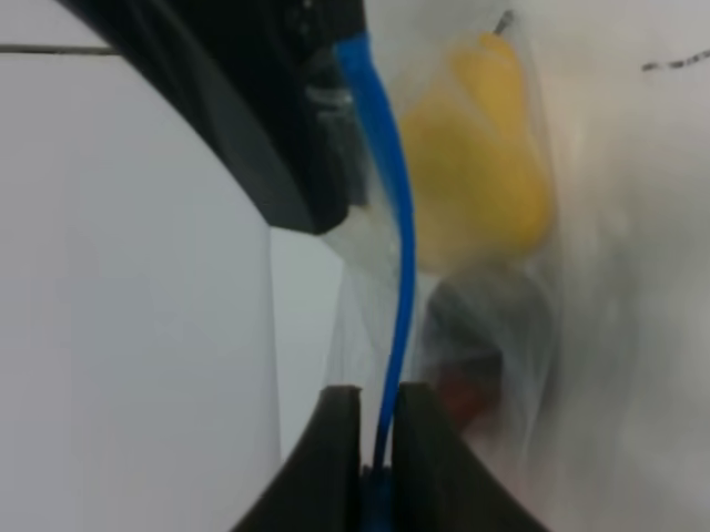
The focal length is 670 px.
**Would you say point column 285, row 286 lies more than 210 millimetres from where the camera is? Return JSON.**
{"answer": true}

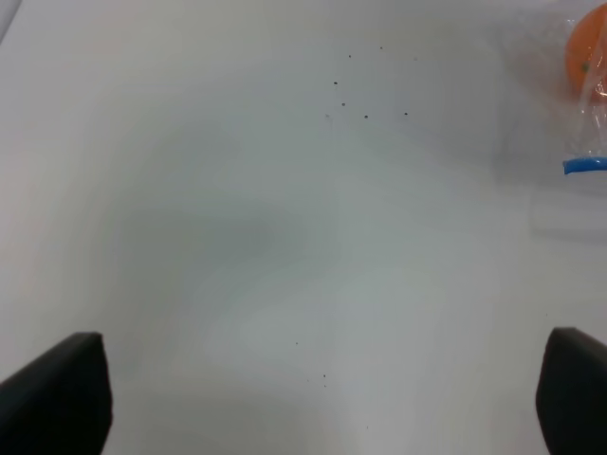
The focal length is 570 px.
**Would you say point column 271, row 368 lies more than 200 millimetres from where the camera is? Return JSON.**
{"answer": true}

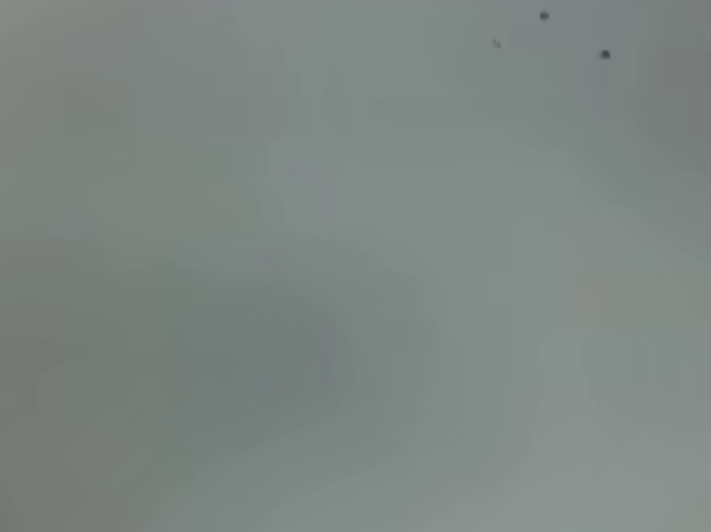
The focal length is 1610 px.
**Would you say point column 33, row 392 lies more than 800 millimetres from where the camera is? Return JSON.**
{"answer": false}

